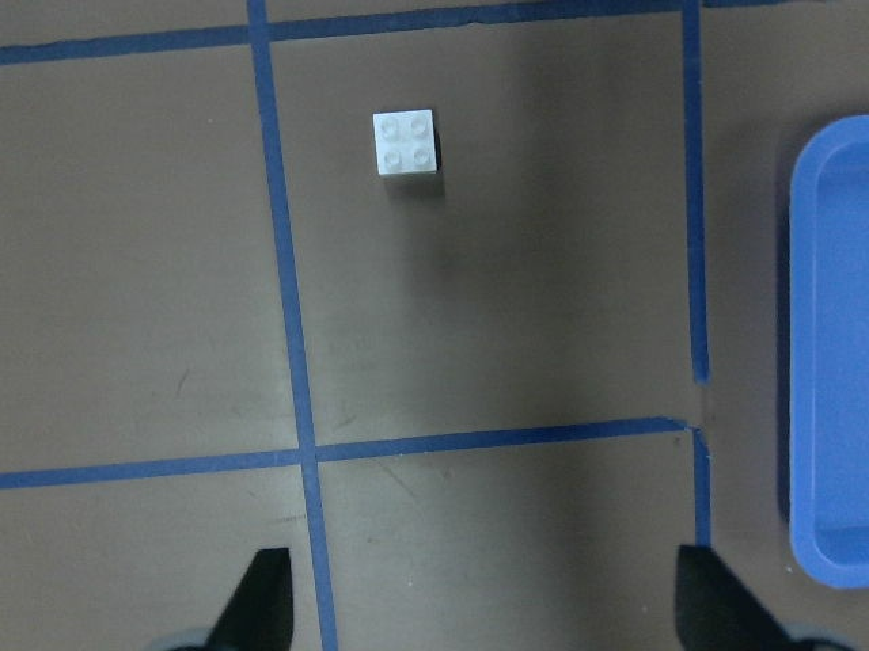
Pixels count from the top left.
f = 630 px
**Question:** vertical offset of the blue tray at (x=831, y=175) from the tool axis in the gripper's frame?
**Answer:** 4.8in up

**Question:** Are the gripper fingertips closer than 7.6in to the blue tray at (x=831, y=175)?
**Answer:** nope

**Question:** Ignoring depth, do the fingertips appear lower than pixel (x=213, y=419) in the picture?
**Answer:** yep

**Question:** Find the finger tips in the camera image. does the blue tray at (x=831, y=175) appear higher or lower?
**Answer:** higher

